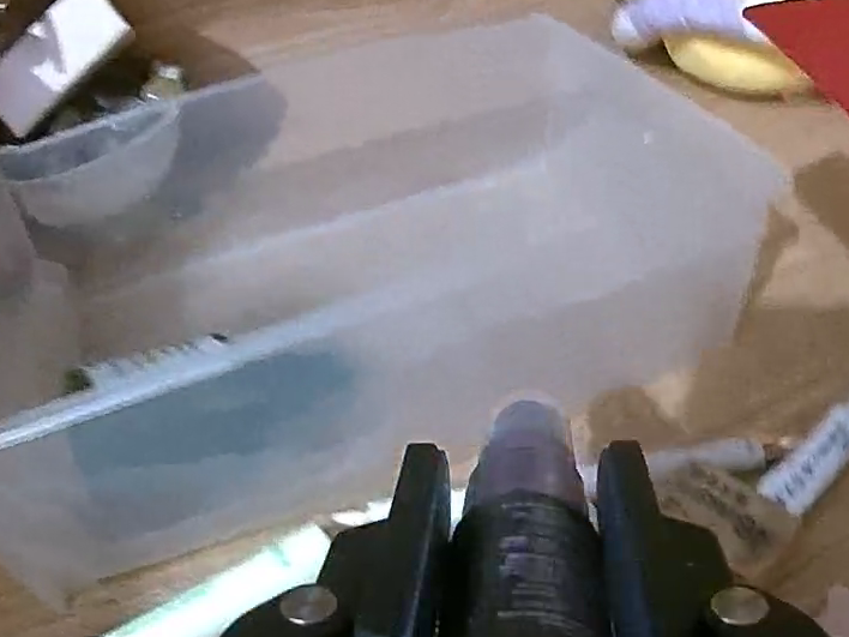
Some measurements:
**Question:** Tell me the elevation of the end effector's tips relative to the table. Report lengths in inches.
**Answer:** The drop is 3.1 in.

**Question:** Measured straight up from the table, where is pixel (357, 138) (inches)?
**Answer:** Its height is 1.5 in.

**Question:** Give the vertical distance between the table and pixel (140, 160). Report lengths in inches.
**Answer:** Its height is 2.2 in.

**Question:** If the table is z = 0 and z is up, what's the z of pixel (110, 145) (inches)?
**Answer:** Its height is 2.6 in.

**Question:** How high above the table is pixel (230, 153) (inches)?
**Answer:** Its height is 1.8 in.

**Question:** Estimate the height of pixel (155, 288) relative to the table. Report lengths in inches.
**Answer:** Its height is 0.0 in.

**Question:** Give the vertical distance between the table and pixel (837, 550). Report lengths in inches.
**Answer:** Its height is 0.0 in.

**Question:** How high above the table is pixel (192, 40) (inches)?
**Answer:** It's 2.4 in up.

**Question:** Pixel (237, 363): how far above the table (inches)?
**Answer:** It's 2.9 in up.

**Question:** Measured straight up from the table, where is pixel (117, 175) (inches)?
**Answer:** Its height is 2.1 in.

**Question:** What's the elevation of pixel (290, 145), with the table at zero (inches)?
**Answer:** Its height is 1.7 in.

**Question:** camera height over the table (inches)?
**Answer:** The camera is at 7.5 in.

